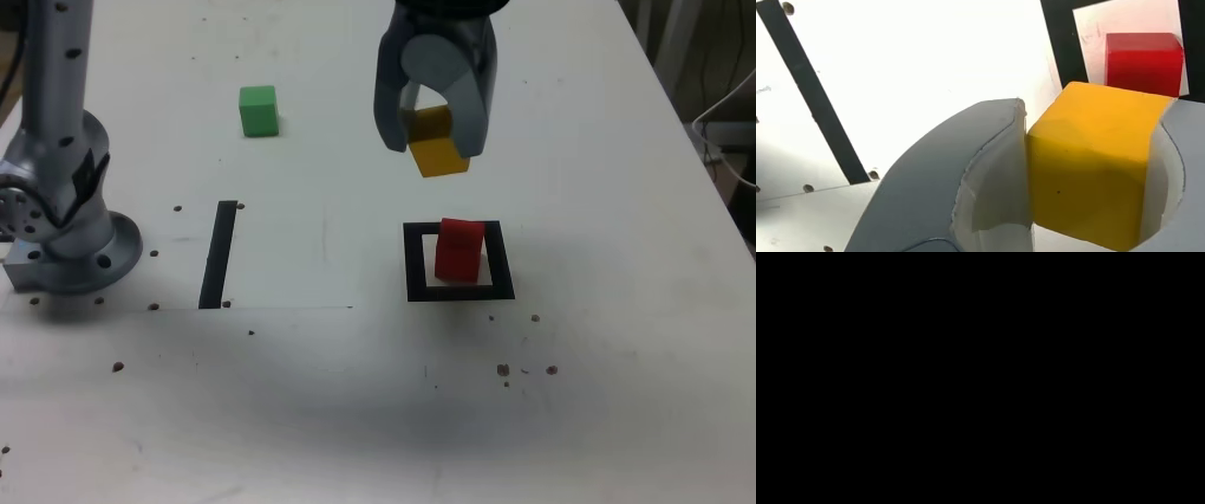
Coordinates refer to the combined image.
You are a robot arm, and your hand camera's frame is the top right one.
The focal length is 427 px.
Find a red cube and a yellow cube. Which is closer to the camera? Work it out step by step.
Red cube: pixel (1143, 63), depth ≈ 23.1 cm
Yellow cube: pixel (1094, 165), depth ≈ 11.4 cm
Compare the depths: 11.4 < 23.1
Closer: yellow cube
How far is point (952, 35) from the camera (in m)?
0.28
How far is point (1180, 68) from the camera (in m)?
0.23
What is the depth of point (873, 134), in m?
0.32
